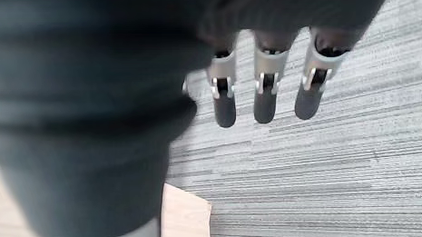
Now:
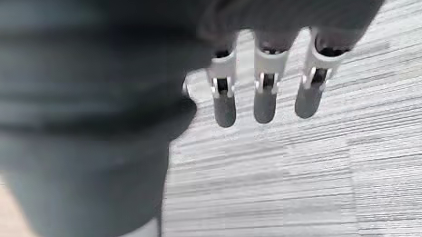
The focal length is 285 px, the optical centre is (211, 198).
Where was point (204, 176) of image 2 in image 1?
[276, 184]
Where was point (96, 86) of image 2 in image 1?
on the gripper
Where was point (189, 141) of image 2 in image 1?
[263, 149]
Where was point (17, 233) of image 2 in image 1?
hidden
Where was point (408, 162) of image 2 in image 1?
out of view
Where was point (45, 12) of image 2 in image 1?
on the gripper
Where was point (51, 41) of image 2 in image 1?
on the gripper
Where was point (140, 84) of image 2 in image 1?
on the gripper
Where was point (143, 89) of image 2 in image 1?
on the gripper
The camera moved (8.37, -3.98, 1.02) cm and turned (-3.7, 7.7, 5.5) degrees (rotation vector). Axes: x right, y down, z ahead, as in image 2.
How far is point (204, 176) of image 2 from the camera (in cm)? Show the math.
Match in image 1: (276, 184)
Lens distortion: small
With the camera's turn undone = (276, 184) rotated by (3.7, -7.7, -5.5) degrees = (234, 162)
Shift in x = 234 - 204 = 30 px
Pixels from centre = 234 - 211 = 23 px
Depth = (focal length · move right - pixels from centre · move ahead) / shift = (285 · 8.37 - 23 · 1.02) / 30 = (2385.45 - 23.46) / 30 = 2361.99 / 30 = 78.7 cm
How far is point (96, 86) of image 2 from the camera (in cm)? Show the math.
Match in image 1: it moves with the camera, so can't triangulate
Depth by eye ≈ 5.4 cm
